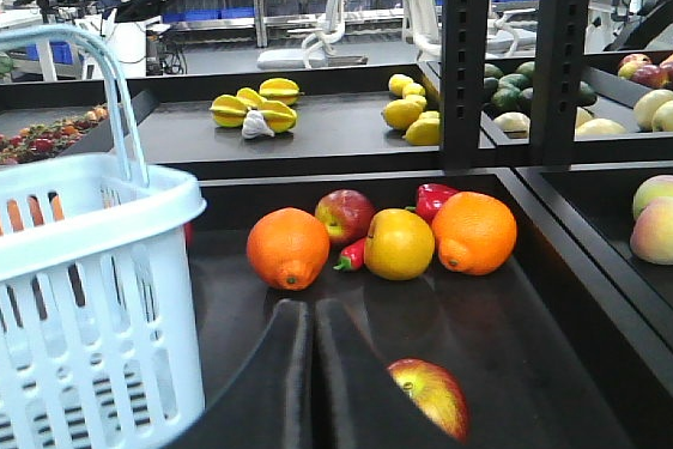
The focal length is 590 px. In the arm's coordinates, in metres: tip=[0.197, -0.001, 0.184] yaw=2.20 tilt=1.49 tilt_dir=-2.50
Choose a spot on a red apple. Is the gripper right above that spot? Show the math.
Red apple: at (431, 395)
Going straight down, the gripper lands: below the picture
Offset right in the picture ≈ 0.068 m
Offset up in the picture ≈ 0.208 m
Picture right, in the arm's axes = (cos(yaw), sin(yaw)) = (cos(2.20), sin(2.20)) = (-0.589, 0.808)
Picture up, in the arm's axes = (-sin(yaw), cos(yaw)) = (-0.808, -0.589)
Move = offset right × picture right + offset up × picture up = 0.068 × (-0.589, 0.808) + 0.208 × (-0.808, -0.589) = (-0.208, -0.068) m
Goal = tip + move = (0.197, -0.001) + (-0.208, -0.068) = (-0.011, -0.069) m
Distance to move = √((-0.208)² + (-0.068)²) = 0.219 m
Lined up (within 0.02 m)? 0.219 ≥ 0.02, so no
